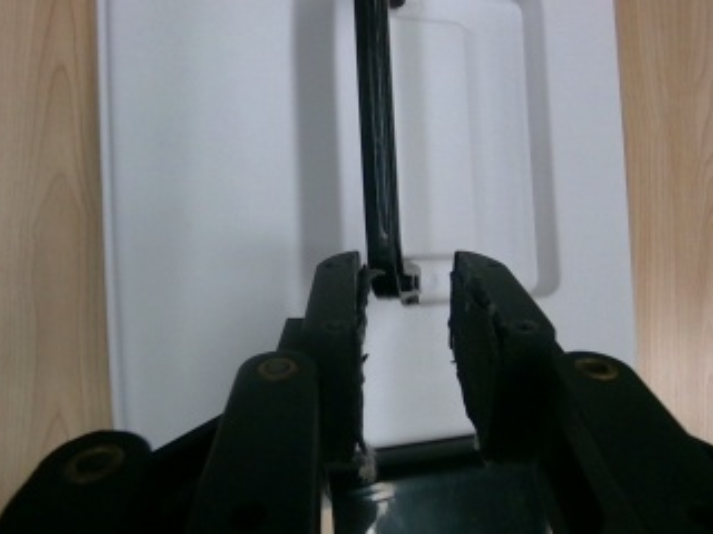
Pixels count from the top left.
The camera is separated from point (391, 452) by 13.5 centimeters.
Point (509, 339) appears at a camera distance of 7.6 centimeters.
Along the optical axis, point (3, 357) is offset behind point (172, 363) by 13.0 centimeters.
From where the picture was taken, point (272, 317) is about 13.4 centimeters away.
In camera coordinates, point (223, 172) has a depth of 13.0 centimeters.
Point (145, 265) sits 12.0 centimeters from the camera.
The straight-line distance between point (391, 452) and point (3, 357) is 22.4 centimeters.
